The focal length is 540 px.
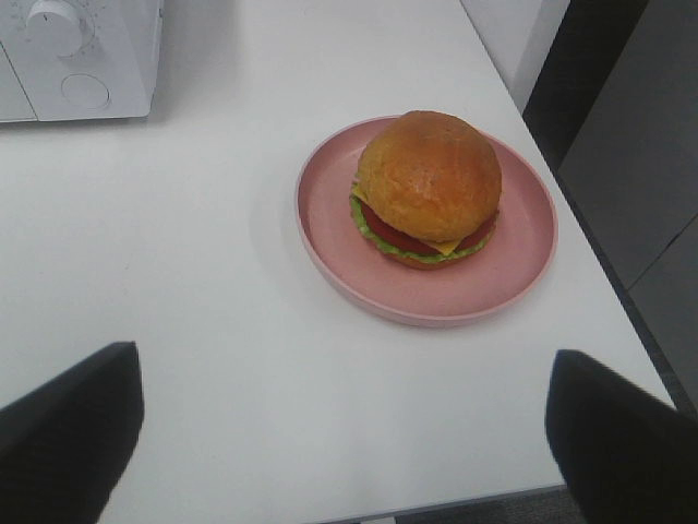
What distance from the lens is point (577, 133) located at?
1323 mm

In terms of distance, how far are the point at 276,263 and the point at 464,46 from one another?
13.47 inches

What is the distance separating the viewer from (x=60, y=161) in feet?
1.57

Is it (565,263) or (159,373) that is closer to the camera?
(159,373)

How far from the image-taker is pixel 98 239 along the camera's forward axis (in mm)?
429

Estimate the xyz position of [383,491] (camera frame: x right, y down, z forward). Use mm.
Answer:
(21, 148, 325)

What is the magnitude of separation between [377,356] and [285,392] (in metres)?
0.07

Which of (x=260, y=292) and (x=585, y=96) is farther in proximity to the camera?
(x=585, y=96)

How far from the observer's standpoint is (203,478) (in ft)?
1.07

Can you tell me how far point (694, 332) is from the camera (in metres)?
1.02

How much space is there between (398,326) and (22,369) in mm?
254

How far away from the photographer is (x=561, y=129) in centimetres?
137.5

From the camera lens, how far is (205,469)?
1.082ft

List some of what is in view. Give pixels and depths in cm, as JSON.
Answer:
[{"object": "burger", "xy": [428, 175], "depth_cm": 35.6}, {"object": "plate", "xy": [328, 225], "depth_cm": 42.9}]

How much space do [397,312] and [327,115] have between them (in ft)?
0.77

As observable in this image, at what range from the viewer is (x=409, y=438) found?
34.4 cm

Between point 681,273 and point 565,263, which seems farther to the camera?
point 681,273

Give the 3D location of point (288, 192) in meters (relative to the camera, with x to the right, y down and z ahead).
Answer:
(-0.051, -0.042, 0.464)
